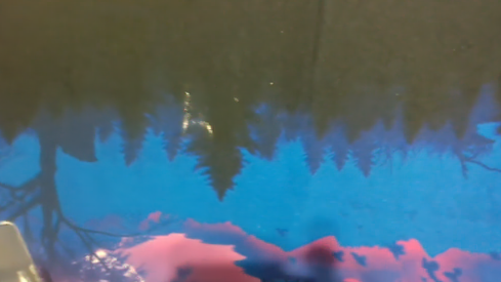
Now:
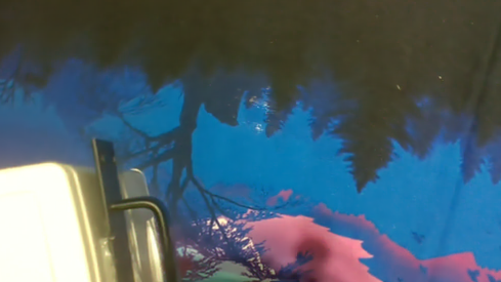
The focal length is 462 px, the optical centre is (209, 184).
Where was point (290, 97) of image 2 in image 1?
[140, 126]
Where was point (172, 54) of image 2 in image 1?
[20, 106]
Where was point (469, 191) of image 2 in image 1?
[318, 180]
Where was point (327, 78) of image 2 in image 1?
[171, 102]
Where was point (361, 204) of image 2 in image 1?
[225, 212]
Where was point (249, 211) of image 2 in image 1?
[124, 239]
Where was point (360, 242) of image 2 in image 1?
[231, 247]
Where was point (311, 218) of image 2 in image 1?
[183, 234]
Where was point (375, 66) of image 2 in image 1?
[212, 83]
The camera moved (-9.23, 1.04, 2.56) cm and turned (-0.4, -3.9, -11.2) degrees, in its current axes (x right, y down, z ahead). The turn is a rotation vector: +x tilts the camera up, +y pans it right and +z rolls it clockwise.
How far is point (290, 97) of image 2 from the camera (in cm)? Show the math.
Match in image 1: (140, 126)
Lens distortion: small
With the camera's turn undone = (140, 126) rotated by (0.4, 3.9, 11.2) degrees = (184, 114)
Shift in x = 184 - 290 = -106 px
Pixels from centre = 184 - 209 = -25 px
Depth = (focal length * move right - pixels from centre * move ahead) / shift = (462 * (-9.23) - (-25) * 2.56) / (-106) = (-4264.26 - (-64)) / (-106) = -4200.26 / (-106) = 39.6 cm
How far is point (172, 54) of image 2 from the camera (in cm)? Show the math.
Match in image 1: (20, 106)
Lens distortion: small
With the camera's turn undone = (20, 106) rotated by (0.4, 3.9, 11.2) degrees = (74, 73)
Shift in x = 74 - 172 = -98 px
Pixels from centre = 74 - 209 = -135 px
Depth = (focal length * move right - pixels from centre * move ahead) / shift = (462 * (-9.23) - (-135) * 2.56) / (-98) = (-4264.26 - (-345.6)) / (-98) = -3918.66 / (-98) = 40.0 cm
